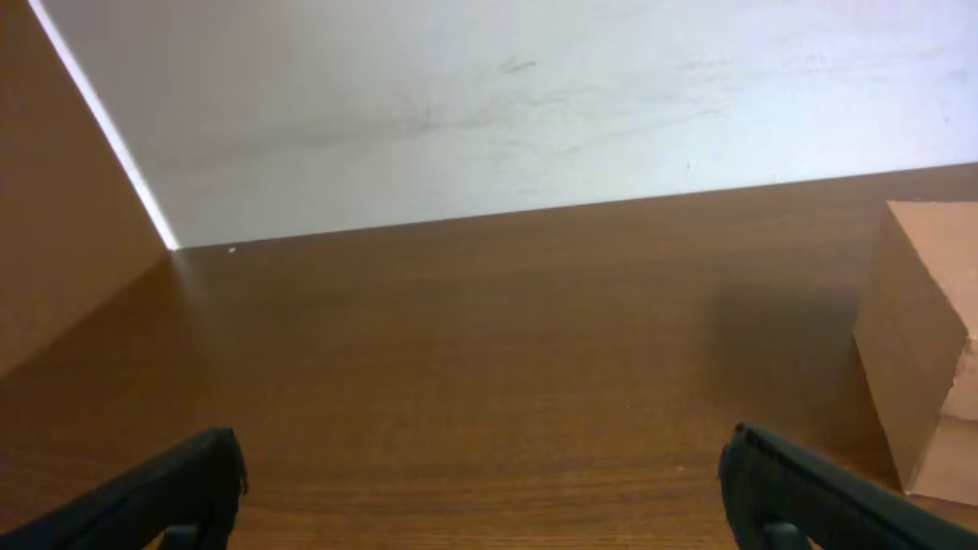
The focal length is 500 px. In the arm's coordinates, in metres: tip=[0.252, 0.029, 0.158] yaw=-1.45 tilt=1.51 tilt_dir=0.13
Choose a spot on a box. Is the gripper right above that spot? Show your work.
Box: pixel (919, 307)
Going straight down, the gripper lands: below the image
Offset right in the image ~ 0.203 m
Offset up in the image ~ 0.141 m
Image right, in the arm's axes = (cos(yaw), sin(yaw)) = (cos(-1.45), sin(-1.45)) = (0.121, -0.993)
Image up, in the arm's axes = (-sin(yaw), cos(yaw)) = (0.993, 0.121)
Move = offset right * image right + offset up * image up = 0.203 * (0.121, -0.993) + 0.141 * (0.993, 0.121) = (0.165, -0.185) m
Target = tip + move = (0.252, 0.029) + (0.165, -0.185) = (0.417, -0.156) m
Distance to move = sqrt(0.165**2 + (-0.185)**2) = 0.248 m
Lined up (within 0.02 m)? 0.248 >= 0.02, so no
